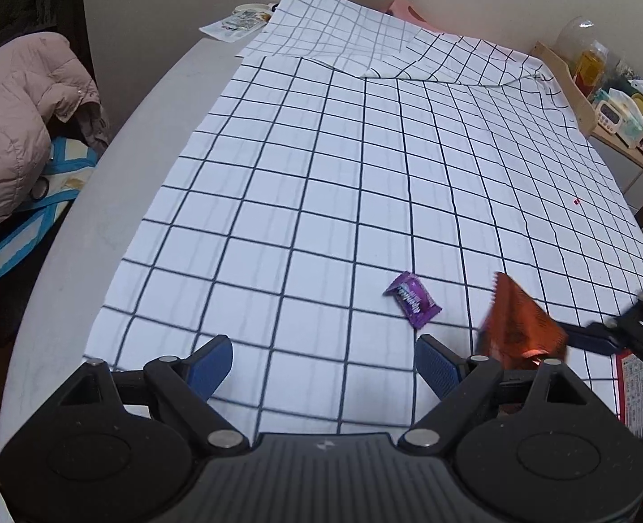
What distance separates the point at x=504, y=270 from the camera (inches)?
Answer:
Around 10.8 inches.
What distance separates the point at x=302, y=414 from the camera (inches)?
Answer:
Around 7.3 inches.
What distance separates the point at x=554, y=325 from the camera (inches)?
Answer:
Around 5.9 inches.
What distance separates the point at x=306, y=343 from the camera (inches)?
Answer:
Around 8.3 inches.
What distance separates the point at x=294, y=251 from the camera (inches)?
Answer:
Around 9.7 inches.
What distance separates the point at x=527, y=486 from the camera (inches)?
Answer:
Around 1.6 inches.
